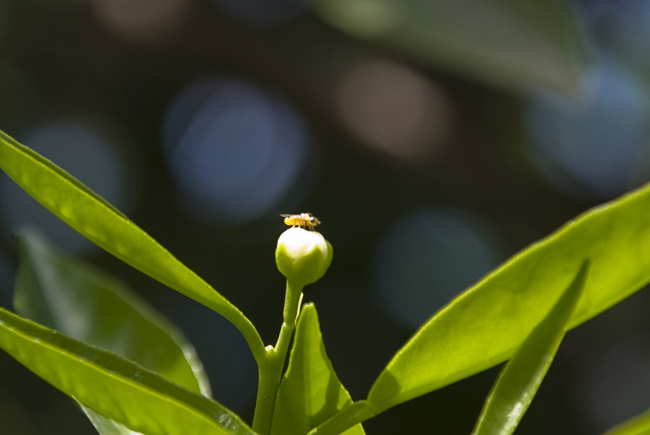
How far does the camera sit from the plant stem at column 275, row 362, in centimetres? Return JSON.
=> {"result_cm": 10.6}
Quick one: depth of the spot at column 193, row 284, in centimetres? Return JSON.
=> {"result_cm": 10.1}
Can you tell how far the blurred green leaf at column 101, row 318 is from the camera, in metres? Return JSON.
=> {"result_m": 0.141}
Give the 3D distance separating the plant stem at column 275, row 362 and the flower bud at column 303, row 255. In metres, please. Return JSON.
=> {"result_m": 0.012}
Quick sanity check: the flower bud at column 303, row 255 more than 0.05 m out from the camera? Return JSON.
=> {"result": true}
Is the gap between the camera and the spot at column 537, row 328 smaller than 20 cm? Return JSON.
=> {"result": true}
